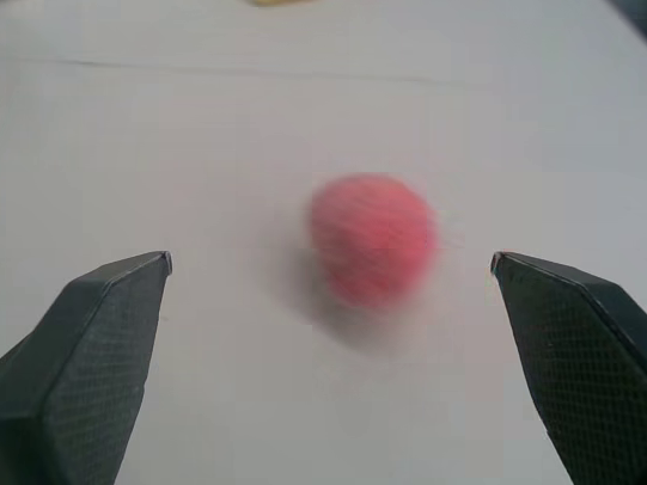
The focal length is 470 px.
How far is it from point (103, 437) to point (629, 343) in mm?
74

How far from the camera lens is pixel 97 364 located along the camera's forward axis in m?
0.07

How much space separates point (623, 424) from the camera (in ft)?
0.21

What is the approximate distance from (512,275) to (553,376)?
0.075 feet

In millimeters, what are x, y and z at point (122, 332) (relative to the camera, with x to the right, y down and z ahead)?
(-32, 15, 75)

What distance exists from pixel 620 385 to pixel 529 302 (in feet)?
0.09

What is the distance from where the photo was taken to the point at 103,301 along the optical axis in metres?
0.07

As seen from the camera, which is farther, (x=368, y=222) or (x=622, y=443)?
(x=368, y=222)

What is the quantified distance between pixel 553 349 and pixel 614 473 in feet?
0.07

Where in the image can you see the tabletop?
(109, 158)

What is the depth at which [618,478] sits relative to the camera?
65 mm

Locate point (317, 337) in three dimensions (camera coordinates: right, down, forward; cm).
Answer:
(-0.3, 4.1, 20.6)

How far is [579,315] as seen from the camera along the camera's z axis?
74 mm

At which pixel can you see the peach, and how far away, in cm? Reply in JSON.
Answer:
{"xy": [373, 237], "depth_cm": 19.2}

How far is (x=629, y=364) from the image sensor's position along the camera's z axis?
6.4 centimetres

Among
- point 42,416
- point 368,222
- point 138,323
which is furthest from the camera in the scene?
point 368,222

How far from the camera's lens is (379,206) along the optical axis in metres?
0.20

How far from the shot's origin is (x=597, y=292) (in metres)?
0.07
